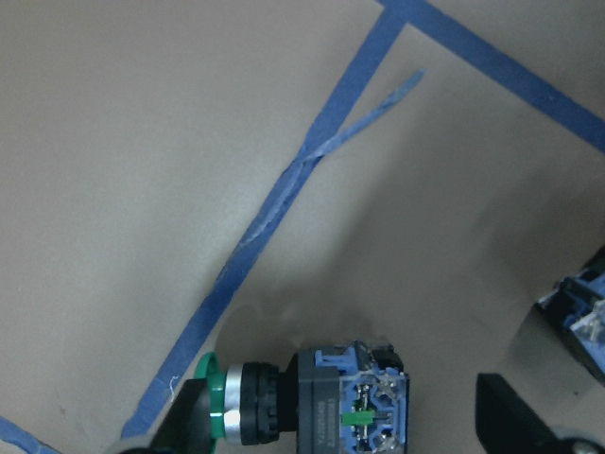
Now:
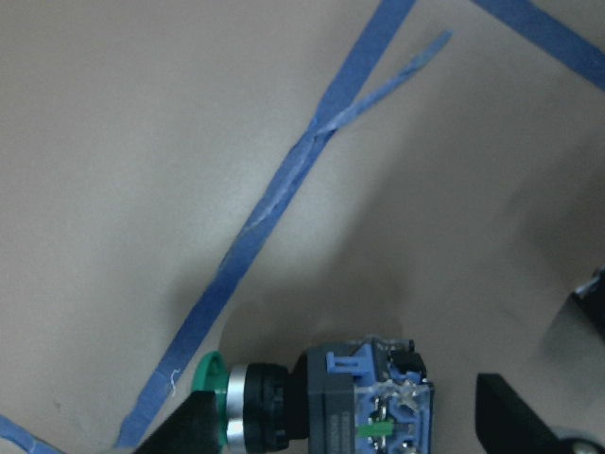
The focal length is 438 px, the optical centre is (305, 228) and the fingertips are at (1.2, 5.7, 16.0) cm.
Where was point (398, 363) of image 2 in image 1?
[378, 359]
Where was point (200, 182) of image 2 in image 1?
[200, 202]
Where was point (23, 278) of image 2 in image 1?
[34, 291]
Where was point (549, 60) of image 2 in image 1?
[510, 95]
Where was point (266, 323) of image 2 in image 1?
[259, 329]
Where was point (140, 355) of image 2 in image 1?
[141, 362]
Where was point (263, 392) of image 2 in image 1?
[258, 384]
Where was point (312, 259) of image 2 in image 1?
[302, 272]
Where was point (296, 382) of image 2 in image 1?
[288, 376]
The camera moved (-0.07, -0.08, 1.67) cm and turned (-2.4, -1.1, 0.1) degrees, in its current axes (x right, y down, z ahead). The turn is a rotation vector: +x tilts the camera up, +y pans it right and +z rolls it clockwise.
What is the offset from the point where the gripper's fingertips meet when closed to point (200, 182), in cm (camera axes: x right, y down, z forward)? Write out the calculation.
Match in image 1: (200, 202)
Lens distortion: small
With the camera's turn undone = (200, 202) rotated by (2.4, 1.1, -0.1) degrees = (208, 184)
Shift in x = 208 - 200 = 8 px, too small to triangulate
Depth by eye: about 16.0 cm
Right of the camera = (x - centre x) * depth / focal length = (200 - 305) * 16.0 / 438 = -3.8 cm
Down from the camera = (y - centre y) * depth / focal length = (182 - 228) * 16.0 / 438 = -1.7 cm
Offset = (right, down, depth) - fingertips = (-3.8, -1.7, 16.0) - (1.2, 5.7, 16.0) = (-5.0, -7.4, 0.0) cm
Would the fingertips close on that exact spot? no
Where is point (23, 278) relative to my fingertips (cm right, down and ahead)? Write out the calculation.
Match in image 1: (34, 291)
Lens distortion: small
With the camera's turn undone = (34, 291) rotated by (2.4, 1.1, -0.1) degrees = (47, 272)
Shift in x = 47 - 23 = 24 px
Pixels from centre = 47 - 305 = -258 px
Depth = (focal length * move right - pixels from centre * move ahead) / shift = (438 * (-0.07) - (-258) * 1.67) / 24 = (-30.66 - (-430.86)) / 24 = 400.2 / 24 = 16.7 cm
Right of the camera = (x - centre x) * depth / focal length = (23 - 305) * 16.7 / 438 = -10.8 cm
Down from the camera = (y - centre y) * depth / focal length = (278 - 228) * 16.7 / 438 = 1.9 cm
Offset = (right, down, depth) - fingertips = (-10.8, 1.9, 16.7) - (1.2, 5.7, 16.0) = (-12.0, -3.8, 0.7) cm
Would the fingertips close on that exact spot? no
